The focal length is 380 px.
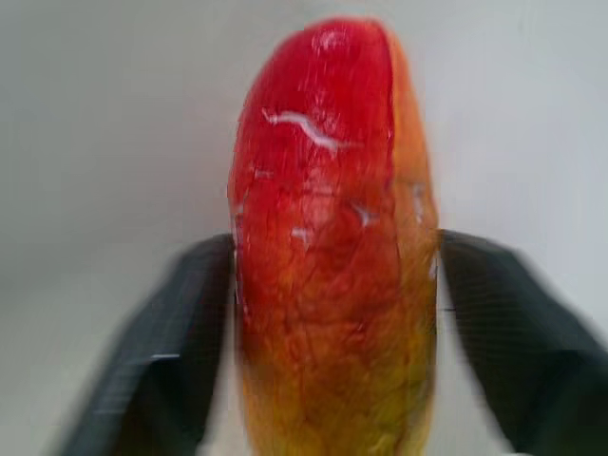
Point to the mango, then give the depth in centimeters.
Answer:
(332, 247), 7.0 centimeters

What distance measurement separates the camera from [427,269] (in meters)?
0.076

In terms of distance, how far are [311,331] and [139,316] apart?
0.030 meters

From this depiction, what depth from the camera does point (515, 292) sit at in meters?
0.067

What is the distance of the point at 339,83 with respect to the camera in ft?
0.240

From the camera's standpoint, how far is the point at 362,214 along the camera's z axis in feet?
0.231

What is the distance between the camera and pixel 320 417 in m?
0.070

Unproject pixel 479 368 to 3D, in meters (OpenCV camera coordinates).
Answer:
(0.035, 0.027, 0.072)

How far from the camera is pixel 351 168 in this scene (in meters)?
0.071

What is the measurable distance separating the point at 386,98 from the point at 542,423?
0.065m

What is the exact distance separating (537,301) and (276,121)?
0.058 meters

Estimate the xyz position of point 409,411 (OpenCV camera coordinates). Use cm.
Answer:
(2.1, 3.6, 7.2)

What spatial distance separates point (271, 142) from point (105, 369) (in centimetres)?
4.9

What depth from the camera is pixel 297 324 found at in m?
0.070

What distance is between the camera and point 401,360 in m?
0.071
